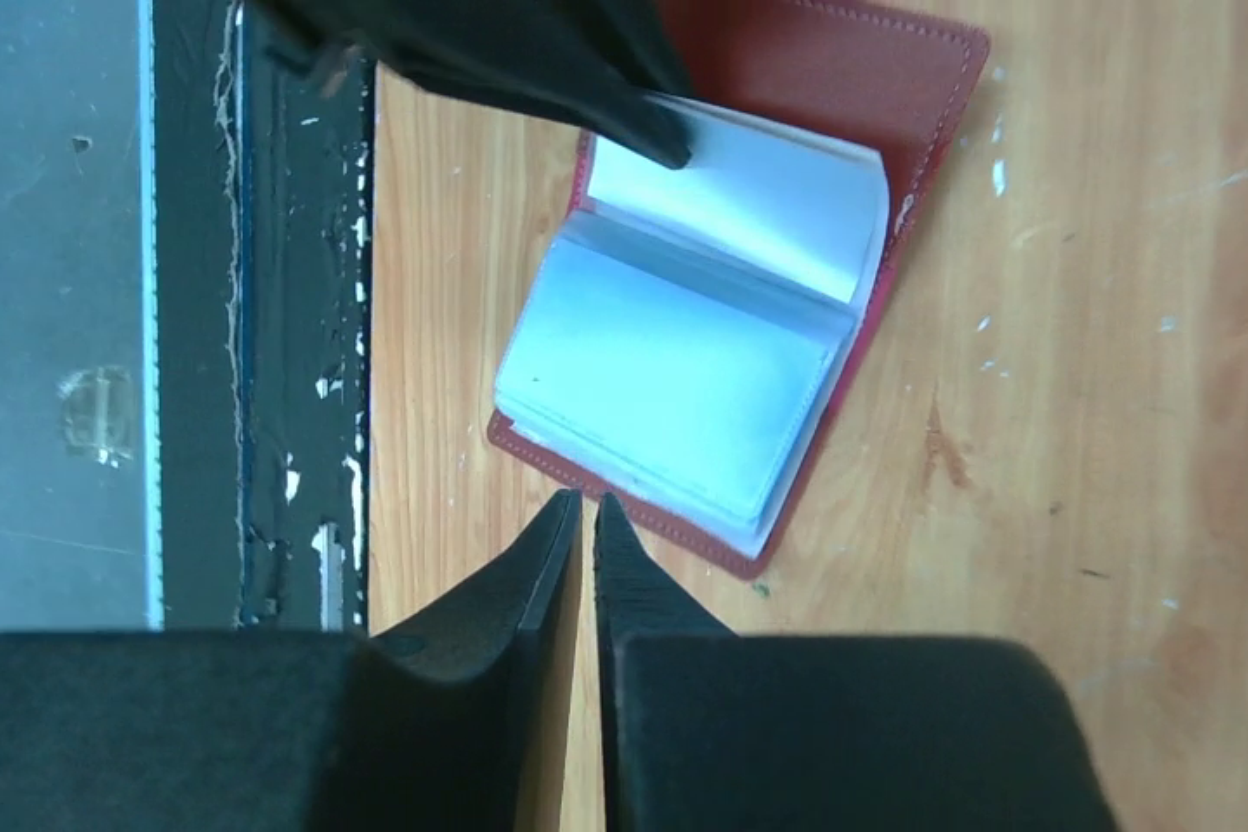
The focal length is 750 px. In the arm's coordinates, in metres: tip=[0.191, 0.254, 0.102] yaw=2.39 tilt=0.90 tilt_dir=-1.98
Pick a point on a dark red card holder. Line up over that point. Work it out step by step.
Dark red card holder: pixel (851, 70)
Spot straight below the gripper: (690, 470)
Offset right in the image ~ 0.043 m
Offset up in the image ~ 0.111 m
Image right, in the arm's axes = (cos(yaw), sin(yaw)) = (cos(2.39), sin(2.39)) = (-0.731, 0.683)
Image up, in the arm's axes = (-sin(yaw), cos(yaw)) = (-0.683, -0.731)
Move = offset right * image right + offset up * image up = 0.043 * (-0.731, 0.683) + 0.111 * (-0.683, -0.731) = (-0.107, -0.052) m
Goal = tip + move = (0.191, 0.254) + (-0.107, -0.052) = (0.084, 0.202) m
Length of the move = sqrt((-0.107)**2 + (-0.052)**2) = 0.119 m
Lined up to begin with (within 0.02 m)? 0.119 >= 0.02, so no
